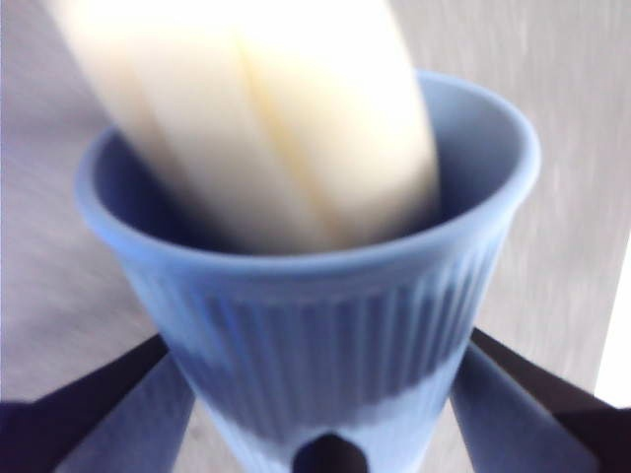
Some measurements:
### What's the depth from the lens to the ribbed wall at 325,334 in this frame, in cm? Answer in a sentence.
The ribbed wall at 325,334 has a depth from the camera of 7.1 cm.

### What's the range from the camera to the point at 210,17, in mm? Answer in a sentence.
The depth of the point at 210,17 is 110 mm.

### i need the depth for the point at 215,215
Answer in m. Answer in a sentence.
Seen from the camera, the point at 215,215 lies at a depth of 0.124 m.

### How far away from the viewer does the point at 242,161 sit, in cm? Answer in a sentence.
The point at 242,161 has a depth from the camera of 11.5 cm.

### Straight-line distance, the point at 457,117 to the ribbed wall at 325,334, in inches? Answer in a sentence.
The 3D distance between the point at 457,117 and the ribbed wall at 325,334 comes to 2.8 in.

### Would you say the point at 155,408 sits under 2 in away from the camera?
nope

